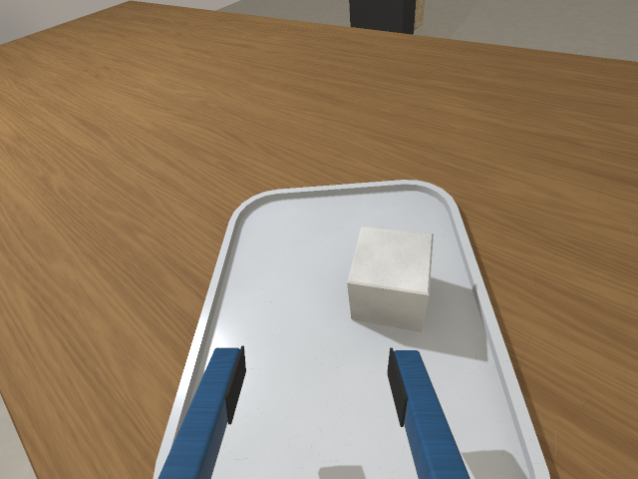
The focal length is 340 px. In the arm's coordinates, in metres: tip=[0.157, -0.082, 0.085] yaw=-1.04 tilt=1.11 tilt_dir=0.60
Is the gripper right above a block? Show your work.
Block: pixel (391, 277)
Where the gripper would land if it went straight down: (330, 399)
Offset right in the picture ≈ 0.044 m
Offset up in the picture ≈ 0.054 m
Picture right, in the arm's axes = (cos(yaw), sin(yaw)) = (cos(-1.04), sin(-1.04)) = (0.506, -0.862)
Picture up, in the arm's axes = (-sin(yaw), cos(yaw)) = (0.862, 0.506)
Move = offset right · picture right + offset up · picture up = 0.044 · (0.506, -0.862) + 0.054 · (0.862, 0.506) = (0.069, -0.011) m
New position = tip + move = (0.157, -0.082) + (0.069, -0.011) = (0.226, -0.093) m
Length of the move = √(0.069² + (-0.011)²) = 0.070 m
Lined up (within 0.02 m)? 0.070 ≥ 0.02, so no
